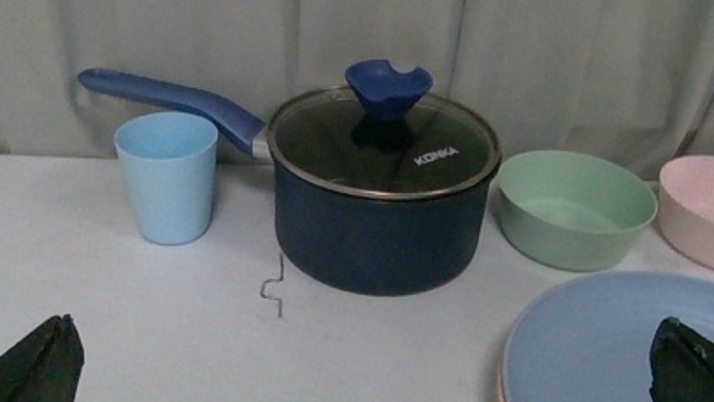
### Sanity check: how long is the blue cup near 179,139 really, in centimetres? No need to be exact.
Probably 10 centimeters.

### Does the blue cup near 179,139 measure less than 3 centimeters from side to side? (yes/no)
no

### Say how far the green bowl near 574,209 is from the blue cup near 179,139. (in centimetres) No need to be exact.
roughly 34 centimeters

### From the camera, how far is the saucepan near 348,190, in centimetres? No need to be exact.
Looks like 46 centimeters.

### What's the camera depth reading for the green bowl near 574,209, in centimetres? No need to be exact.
60 centimeters or so.

